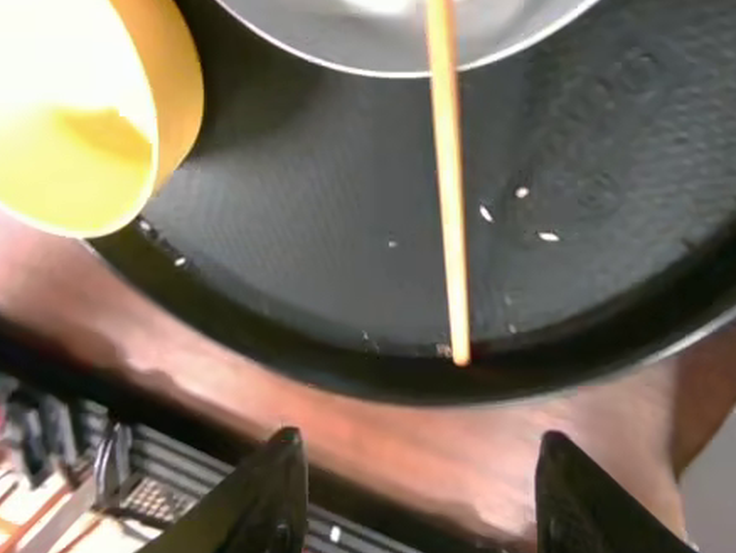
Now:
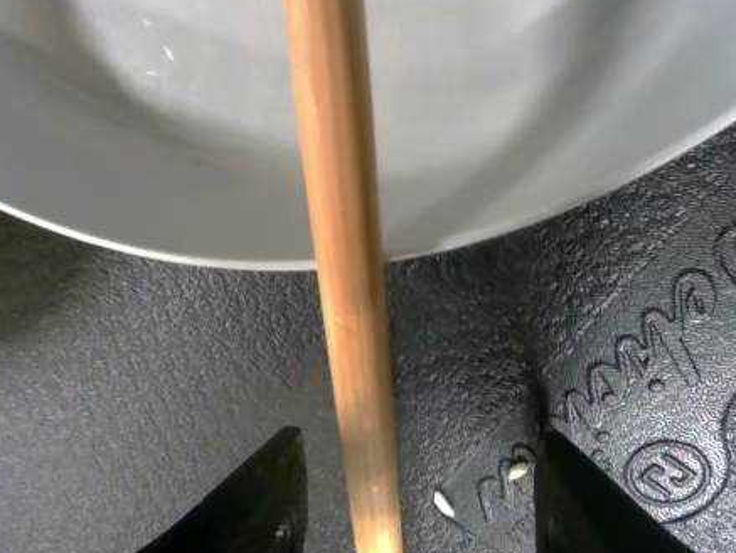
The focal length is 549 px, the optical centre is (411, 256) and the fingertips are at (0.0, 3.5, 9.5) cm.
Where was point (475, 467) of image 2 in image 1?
[502, 192]
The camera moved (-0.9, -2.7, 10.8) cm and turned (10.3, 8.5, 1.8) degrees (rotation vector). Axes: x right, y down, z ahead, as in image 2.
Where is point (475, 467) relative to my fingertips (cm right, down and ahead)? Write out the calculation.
Same point in image 1: (502, 192)
Lens distortion: small
Without the rotation = (502, 192) rotated by (-10.3, -8.5, -1.8) degrees = (419, 290)
Parallax in y = 290 - 467 = -177 px
Pixels from centre = 290 - 256 = 34 px
Depth = (focal length * move down - pixels from centre * move ahead) / parallax = (549 * (-2.7) - 34 * 10.8) / (-177) = (-1482.3 - 367.2) / (-177) = -1849.5 / (-177) = 10.4 cm
Right of the camera = (x - centre x) * depth / focal length = (475 - 411) * 10.4 / 549 = 1.2 cm
Down from the camera = (y - centre y) * depth / focal length = (467 - 256) * 10.4 / 549 = 4.0 cm
From the fingertips = (right, down, depth) - fingertips = (1.2, 4.0, 10.4) - (0.0, 3.5, 9.5) = (1.2, 0.5, 0.9) cm
Is that point where the fingertips would close? maybe
